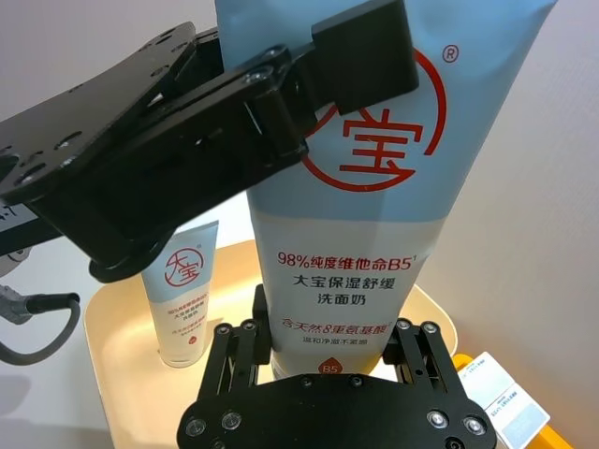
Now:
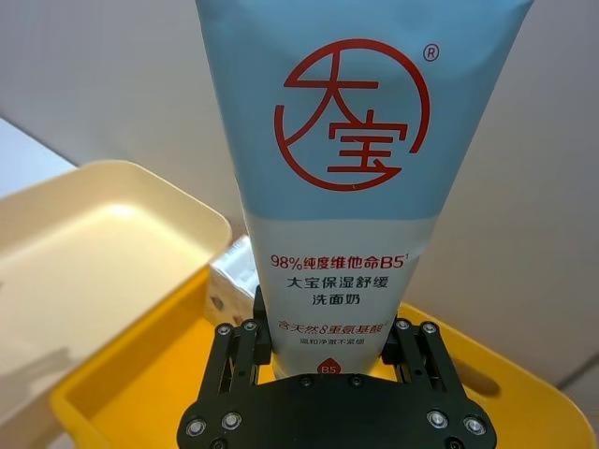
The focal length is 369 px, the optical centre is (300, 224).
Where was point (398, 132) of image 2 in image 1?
on the gripper
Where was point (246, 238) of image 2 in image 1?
[488, 356]
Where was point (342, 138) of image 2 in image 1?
moved
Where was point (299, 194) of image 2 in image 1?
moved
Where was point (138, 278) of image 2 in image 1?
hidden
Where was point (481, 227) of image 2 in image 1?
out of view
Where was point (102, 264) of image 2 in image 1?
hidden
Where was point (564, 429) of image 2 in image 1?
out of view
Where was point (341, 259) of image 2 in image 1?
moved
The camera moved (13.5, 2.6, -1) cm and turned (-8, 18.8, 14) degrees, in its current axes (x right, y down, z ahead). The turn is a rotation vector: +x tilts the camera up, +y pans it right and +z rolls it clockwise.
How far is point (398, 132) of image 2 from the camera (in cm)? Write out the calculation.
Match in image 1: it moves with the camera, so can't triangulate
Depth ~ 7.8 cm
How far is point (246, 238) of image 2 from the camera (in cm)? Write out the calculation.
Match in image 1: (488, 356)
Lens distortion: small
Without the rotation = (488, 356) rotated by (8, -18.8, -14) degrees = (367, 261)
Shift in x = 367 - 246 = 121 px
Pixels from centre = 367 - 300 = 67 px
Depth = (focal length * move right - pixels from centre * move ahead) / shift = (369 * 13.5 - 67 * (-1)) / 121 = (4981.5 - (-67)) / 121 = 5048.5 / 121 = 41.7 cm
